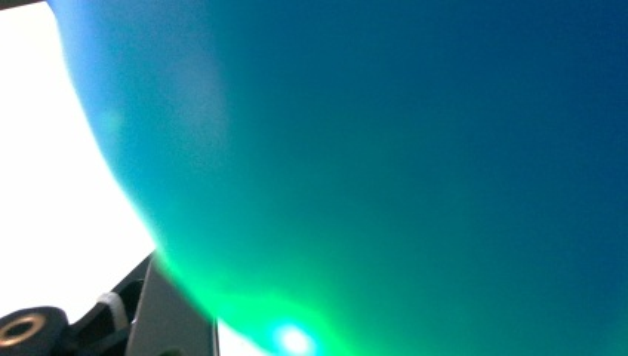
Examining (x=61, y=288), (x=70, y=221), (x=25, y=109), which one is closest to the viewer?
(x=61, y=288)

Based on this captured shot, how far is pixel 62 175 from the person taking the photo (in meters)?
0.207

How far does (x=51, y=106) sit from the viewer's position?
253mm

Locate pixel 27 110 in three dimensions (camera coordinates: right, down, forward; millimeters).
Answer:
(-224, -52, 250)

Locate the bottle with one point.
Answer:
[406,162]

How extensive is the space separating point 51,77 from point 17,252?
7.06 inches

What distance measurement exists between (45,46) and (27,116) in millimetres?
113

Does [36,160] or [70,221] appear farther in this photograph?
[36,160]

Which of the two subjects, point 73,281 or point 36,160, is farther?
point 36,160

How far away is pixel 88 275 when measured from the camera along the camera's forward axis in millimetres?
165

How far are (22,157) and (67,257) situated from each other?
0.325 feet

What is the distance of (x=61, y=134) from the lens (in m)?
0.232

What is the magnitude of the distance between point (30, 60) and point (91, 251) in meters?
0.242

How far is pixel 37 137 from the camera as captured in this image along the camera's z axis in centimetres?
23.1

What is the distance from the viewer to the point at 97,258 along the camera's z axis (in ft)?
0.558

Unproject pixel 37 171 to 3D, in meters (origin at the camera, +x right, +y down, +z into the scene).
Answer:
(-0.181, -0.004, 0.210)

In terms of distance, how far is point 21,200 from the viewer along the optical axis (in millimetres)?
195

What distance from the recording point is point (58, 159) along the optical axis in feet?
0.711
